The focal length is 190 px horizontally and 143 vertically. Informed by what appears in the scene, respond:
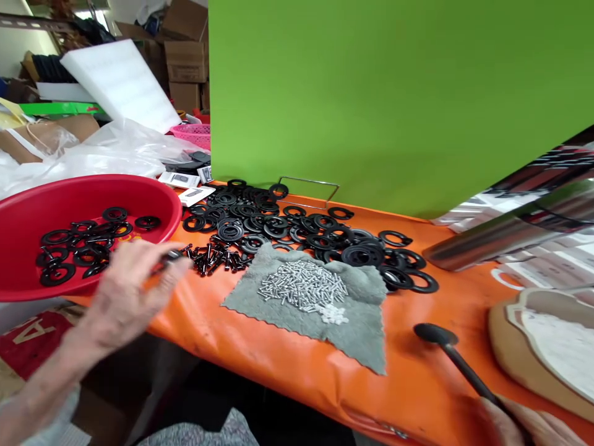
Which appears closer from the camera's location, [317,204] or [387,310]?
[387,310]

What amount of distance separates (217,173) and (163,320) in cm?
50.7

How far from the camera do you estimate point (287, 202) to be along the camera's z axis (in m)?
0.590

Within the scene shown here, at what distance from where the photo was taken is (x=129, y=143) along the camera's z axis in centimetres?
38.9

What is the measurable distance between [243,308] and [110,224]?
0.371 meters

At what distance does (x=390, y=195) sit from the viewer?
63.1 cm

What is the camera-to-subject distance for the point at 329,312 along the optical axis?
14.17 inches

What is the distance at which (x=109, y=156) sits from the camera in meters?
0.370

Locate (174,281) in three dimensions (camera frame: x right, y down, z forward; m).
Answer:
(-0.103, 0.069, 0.146)

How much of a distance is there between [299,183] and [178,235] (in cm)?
37.4

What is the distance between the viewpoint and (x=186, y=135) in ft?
2.108

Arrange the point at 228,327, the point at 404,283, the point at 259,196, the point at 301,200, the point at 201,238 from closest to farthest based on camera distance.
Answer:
the point at 228,327 → the point at 201,238 → the point at 404,283 → the point at 259,196 → the point at 301,200

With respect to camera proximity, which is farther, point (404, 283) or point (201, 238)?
point (404, 283)

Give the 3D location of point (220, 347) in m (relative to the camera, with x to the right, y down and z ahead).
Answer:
(-0.104, 0.240, 0.263)

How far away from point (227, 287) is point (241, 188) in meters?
0.354

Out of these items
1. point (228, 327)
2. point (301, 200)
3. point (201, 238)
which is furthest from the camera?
point (301, 200)

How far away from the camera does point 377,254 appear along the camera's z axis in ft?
1.541

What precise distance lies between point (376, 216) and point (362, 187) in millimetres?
106

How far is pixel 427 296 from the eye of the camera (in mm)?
471

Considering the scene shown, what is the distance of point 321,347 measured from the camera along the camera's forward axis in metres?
0.320

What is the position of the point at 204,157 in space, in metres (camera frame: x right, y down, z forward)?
(-0.287, -0.290, 0.580)

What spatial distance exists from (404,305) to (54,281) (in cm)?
62.1
